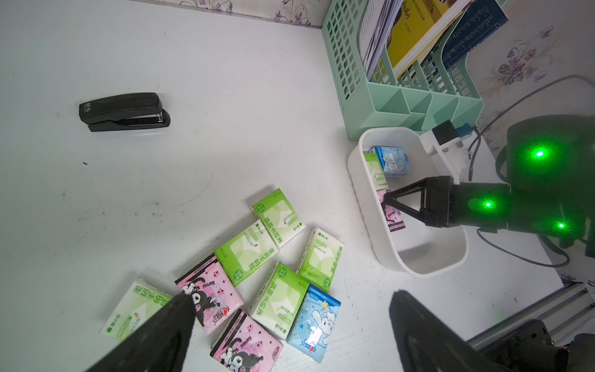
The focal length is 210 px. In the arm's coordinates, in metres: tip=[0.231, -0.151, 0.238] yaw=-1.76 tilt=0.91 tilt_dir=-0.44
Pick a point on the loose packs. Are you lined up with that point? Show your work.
Loose packs: pixel (244, 253)
Where the gripper would land if lowered straight down: (245, 286)
Error right in the picture ≈ -0.007 m
Error up in the picture ≈ 0.039 m
Picture right, in the arm's axes = (cos(yaw), sin(yaw)) = (cos(-1.76), sin(-1.76)) = (-0.188, -0.982)
Picture up, in the arm's axes = (-sin(yaw), cos(yaw)) = (0.982, -0.188)
Move = error right * picture right + error up * picture up = -0.007 * (-0.188, -0.982) + 0.039 * (0.982, -0.188) = (0.040, 0.000) m
New position = tip + move = (0.231, -0.151) + (0.040, 0.000) = (0.271, -0.151) m
Distance to move = sqrt(0.040^2 + 0.000^2) = 0.040 m
Lined up (within 0.02 m)? 0.040 >= 0.02, so no
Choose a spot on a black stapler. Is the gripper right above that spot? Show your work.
Black stapler: pixel (123, 111)
Where the gripper would land if lowered straight down: (245, 286)
Error right in the picture ≈ -0.192 m
Error up in the picture ≈ 0.216 m
Picture right, in the arm's axes = (cos(yaw), sin(yaw)) = (cos(-1.76), sin(-1.76)) = (-0.188, -0.982)
Picture up, in the arm's axes = (-sin(yaw), cos(yaw)) = (0.982, -0.188)
Move = error right * picture right + error up * picture up = -0.192 * (-0.188, -0.982) + 0.216 * (0.982, -0.188) = (0.248, 0.148) m
New position = tip + move = (0.231, -0.151) + (0.248, 0.148) = (0.479, -0.003) m
Distance to move = sqrt(0.248^2 + 0.148^2) = 0.289 m
Lined up (within 0.02 m)? 0.289 >= 0.02, so no
